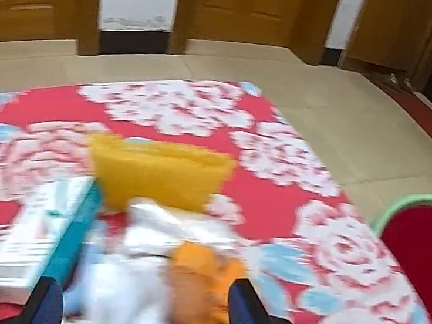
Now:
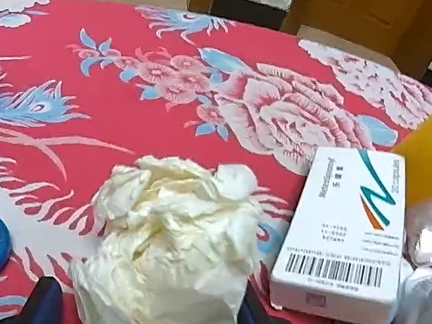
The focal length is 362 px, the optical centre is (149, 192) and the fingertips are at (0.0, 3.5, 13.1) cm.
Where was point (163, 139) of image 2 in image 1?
out of view
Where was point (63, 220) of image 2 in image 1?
out of view
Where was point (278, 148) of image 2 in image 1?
[25, 191]
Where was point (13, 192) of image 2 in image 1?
out of view
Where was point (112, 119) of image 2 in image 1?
out of view
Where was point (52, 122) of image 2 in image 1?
out of view
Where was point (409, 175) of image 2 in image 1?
[105, 188]
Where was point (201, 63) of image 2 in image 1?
out of view
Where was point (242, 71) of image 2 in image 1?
[14, 136]
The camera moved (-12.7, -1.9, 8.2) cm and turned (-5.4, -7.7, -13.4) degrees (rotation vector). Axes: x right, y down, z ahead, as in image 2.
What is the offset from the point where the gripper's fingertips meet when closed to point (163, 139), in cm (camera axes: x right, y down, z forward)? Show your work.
In image 1: out of view, so can't triangulate
Estimated depth: about 18.2 cm
Right of the camera = (x - centre x) * depth / focal length = (163 - 149) * 18.2 / 362 = 0.7 cm
Down from the camera = (y - centre y) * depth / focal length = (139 - 192) * 18.2 / 362 = -2.7 cm
From the fingertips = (right, down, depth) - fingertips = (0.7, -2.7, 18.2) - (0.0, 3.5, 13.1) = (0.7, -6.2, 5.1) cm
Between the fingers? no
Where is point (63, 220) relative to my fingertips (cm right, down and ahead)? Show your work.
In image 1: out of view, so can't triangulate
Estimated depth: about 14.5 cm
Right of the camera = (x - centre x) * depth / focal length = (63 - 149) * 14.5 / 362 = -3.4 cm
Down from the camera = (y - centre y) * depth / focal length = (220 - 192) * 14.5 / 362 = 1.1 cm
From the fingertips = (right, down, depth) - fingertips = (-3.4, 1.1, 14.5) - (0.0, 3.5, 13.1) = (-3.4, -2.4, 1.4) cm
Between the fingers? no
